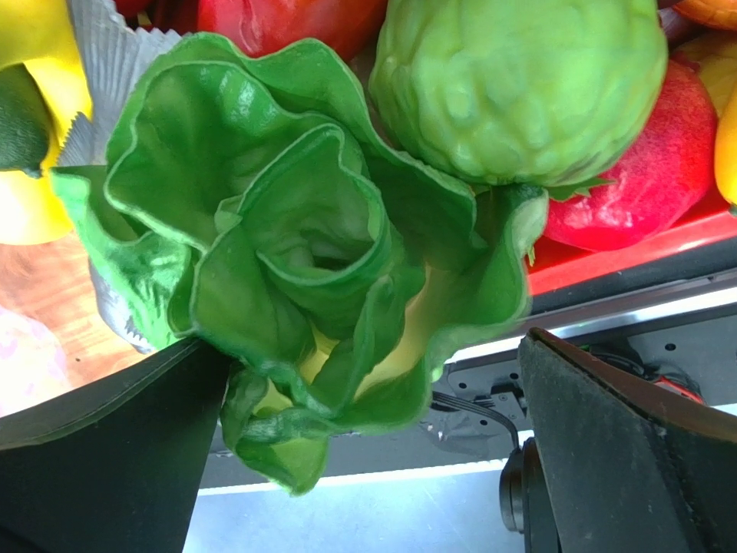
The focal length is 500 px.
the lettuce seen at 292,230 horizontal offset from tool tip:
left by 0.7 inches
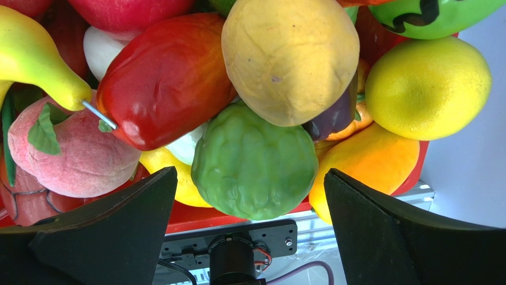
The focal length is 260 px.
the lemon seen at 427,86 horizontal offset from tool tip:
right by 4.5 inches
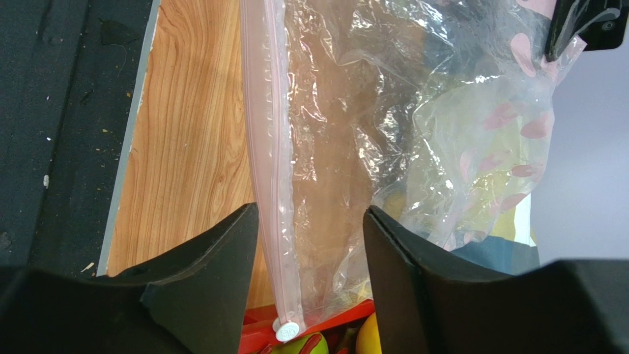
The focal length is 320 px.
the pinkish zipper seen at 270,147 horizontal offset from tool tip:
left by 0.7 inches
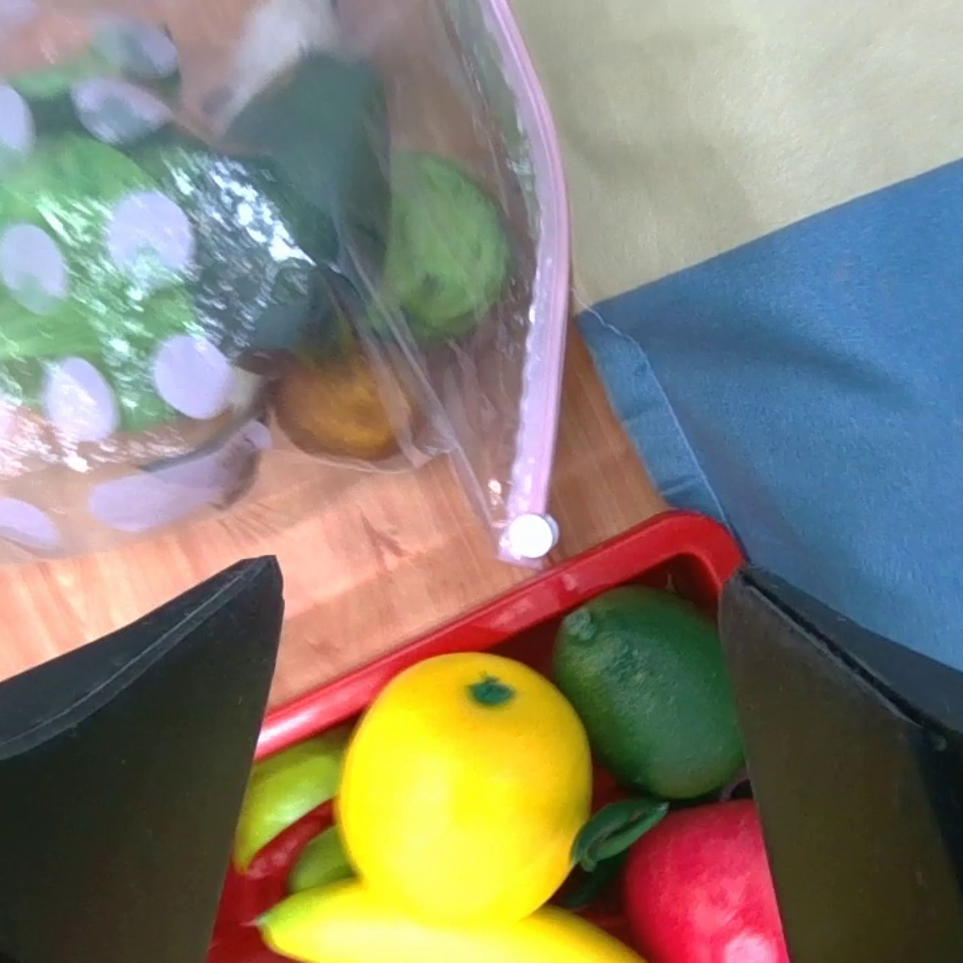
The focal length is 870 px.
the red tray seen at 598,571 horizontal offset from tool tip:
right by 1.4 inches
